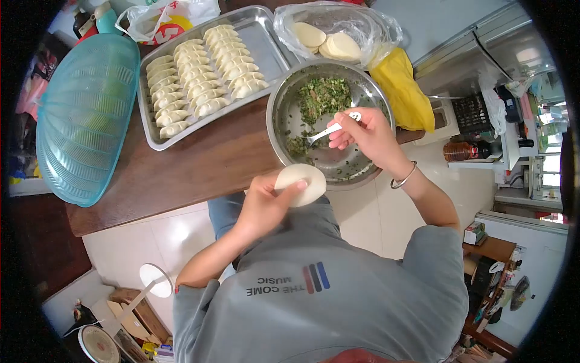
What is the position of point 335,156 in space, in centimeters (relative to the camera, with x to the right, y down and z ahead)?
(8.3, -3.4, 35.3)

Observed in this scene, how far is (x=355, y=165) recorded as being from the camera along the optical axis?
0.361 meters

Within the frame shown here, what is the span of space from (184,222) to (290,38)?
3.977ft

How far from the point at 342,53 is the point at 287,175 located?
30.1 centimetres

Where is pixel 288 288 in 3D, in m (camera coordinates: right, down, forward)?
(-0.005, 0.150, 0.210)

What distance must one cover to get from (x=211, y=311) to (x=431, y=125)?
58.3 centimetres

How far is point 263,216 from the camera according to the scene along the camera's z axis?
0.251 meters

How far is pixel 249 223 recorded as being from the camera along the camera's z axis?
0.255 metres

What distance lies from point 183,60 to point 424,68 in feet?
1.935

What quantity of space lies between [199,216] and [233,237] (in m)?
1.032

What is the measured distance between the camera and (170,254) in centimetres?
101.7

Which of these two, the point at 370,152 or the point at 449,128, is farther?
the point at 449,128

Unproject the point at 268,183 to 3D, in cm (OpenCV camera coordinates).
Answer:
(-3.4, 1.3, 25.8)

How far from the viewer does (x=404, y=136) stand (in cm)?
39.1

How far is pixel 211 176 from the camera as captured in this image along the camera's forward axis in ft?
1.071

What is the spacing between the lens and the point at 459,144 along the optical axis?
1015 millimetres

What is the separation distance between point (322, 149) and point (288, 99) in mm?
114

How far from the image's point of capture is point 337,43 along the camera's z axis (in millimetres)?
326

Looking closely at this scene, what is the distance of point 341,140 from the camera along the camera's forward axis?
28.3 cm
